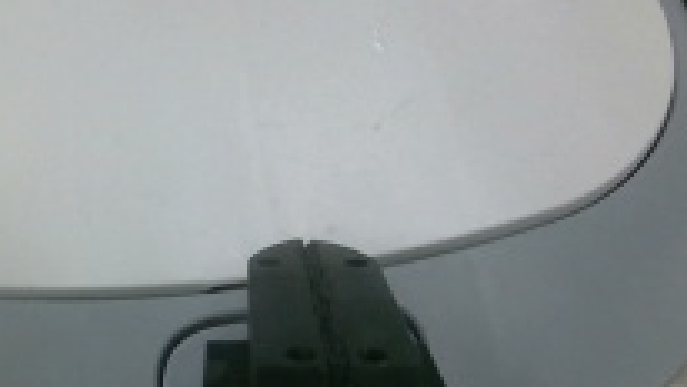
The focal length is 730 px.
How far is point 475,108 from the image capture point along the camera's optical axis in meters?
0.138

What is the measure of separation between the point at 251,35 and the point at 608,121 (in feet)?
0.223

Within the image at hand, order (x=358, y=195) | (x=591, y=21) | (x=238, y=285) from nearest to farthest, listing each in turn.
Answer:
(x=238, y=285), (x=358, y=195), (x=591, y=21)

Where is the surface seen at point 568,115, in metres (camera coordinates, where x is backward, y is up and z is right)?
(-0.139, 0.014, 0.040)

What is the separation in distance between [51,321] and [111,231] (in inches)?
0.73

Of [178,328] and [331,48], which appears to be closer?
[178,328]

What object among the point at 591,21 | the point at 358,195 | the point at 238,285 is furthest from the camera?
the point at 591,21

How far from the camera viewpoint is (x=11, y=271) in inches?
4.52

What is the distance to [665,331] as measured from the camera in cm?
12.4

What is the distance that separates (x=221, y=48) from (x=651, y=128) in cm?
8.0

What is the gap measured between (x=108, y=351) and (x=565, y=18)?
0.349 ft

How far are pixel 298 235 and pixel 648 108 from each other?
73mm

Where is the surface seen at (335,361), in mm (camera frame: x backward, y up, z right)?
(-78, -18, -1)

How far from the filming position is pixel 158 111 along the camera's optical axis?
13.3 centimetres

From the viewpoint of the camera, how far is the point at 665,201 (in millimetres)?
132

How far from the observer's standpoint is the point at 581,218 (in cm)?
12.8

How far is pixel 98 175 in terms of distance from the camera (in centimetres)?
12.6

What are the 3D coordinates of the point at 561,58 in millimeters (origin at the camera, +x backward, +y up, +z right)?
(-146, 25, 40)

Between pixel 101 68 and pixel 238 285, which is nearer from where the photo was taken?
pixel 238 285

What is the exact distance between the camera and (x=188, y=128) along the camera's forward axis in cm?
13.2

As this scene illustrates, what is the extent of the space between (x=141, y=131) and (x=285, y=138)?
0.026m

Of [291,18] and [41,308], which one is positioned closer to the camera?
[41,308]

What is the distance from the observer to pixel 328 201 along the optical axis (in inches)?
4.86
